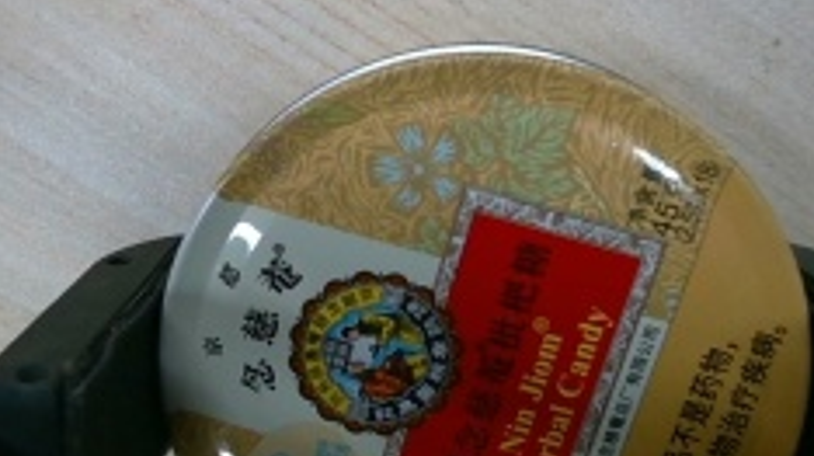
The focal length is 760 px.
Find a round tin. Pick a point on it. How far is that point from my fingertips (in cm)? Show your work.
Where the fingertips would meet: pixel (455, 276), depth ≈ 11.2 cm
Round tin: pixel (485, 315), depth ≈ 7.0 cm
Forward = object depth - fingertip depth = 7.0 - 11.2 = -4.2 cm
Right of the fingertips ≈ -0.1 cm
Down from the fingertips ≈ 0.1 cm
Distance = √(forward² + right² + down²) = √((-4.2)² + (-0.1)² + 0.1²) = 4.2 cm
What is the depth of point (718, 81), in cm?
9.5
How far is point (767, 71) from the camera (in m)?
0.09
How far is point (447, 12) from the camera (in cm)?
9.5
